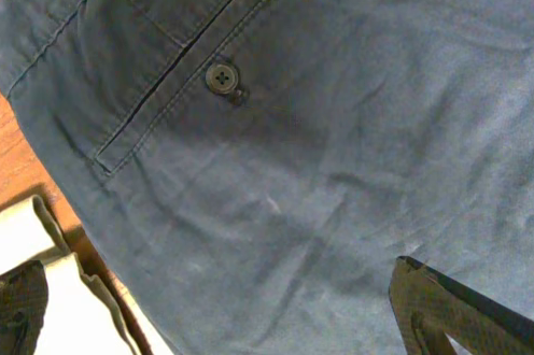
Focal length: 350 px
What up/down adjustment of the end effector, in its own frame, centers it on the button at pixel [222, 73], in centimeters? You'd move 4.0 cm up.
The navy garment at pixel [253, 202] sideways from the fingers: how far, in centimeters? Should be 1.8 cm to the right.
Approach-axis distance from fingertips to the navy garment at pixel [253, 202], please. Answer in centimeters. Around 7.1 cm forward.
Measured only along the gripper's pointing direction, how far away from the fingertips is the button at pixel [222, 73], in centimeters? 9.5 cm more.
